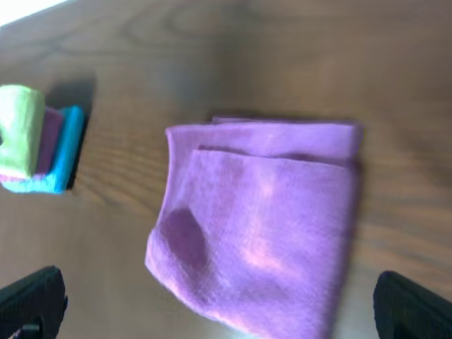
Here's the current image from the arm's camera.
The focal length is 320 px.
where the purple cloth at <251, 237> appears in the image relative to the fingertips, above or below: above
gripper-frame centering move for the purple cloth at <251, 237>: 1.0 inches right; 2.9 inches down
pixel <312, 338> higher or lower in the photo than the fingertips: lower
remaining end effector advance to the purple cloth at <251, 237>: 5.2 inches
